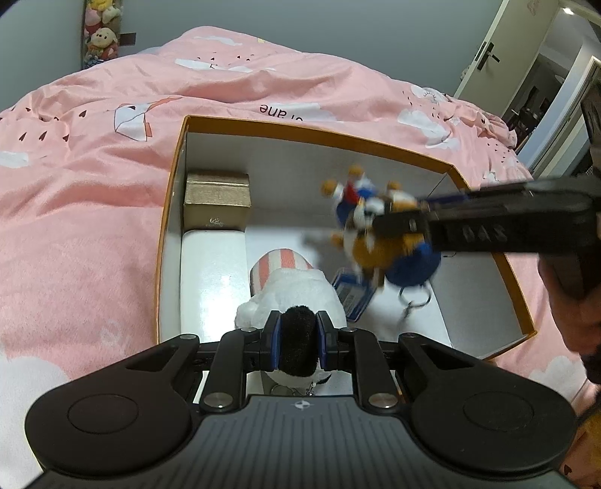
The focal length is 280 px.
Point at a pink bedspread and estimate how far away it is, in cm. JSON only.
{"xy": [86, 146], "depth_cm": 22.4}
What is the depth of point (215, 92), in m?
0.380
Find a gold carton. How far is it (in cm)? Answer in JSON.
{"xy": [216, 199], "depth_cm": 22.0}
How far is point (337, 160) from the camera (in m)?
0.256
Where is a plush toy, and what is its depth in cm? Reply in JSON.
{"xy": [405, 260], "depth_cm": 19.2}
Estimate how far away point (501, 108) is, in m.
1.657
